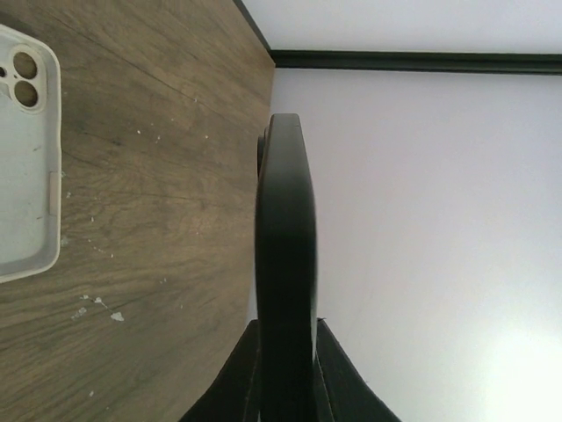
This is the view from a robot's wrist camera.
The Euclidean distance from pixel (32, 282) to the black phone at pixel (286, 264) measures 263 mm.
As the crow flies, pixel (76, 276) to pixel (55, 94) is 143 mm.
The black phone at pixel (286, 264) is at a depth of 57 mm.
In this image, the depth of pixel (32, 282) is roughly 244 mm.
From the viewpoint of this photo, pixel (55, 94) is 235 mm away.
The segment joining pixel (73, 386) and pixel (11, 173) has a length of 189 mm.
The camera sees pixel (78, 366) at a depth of 295 mm.
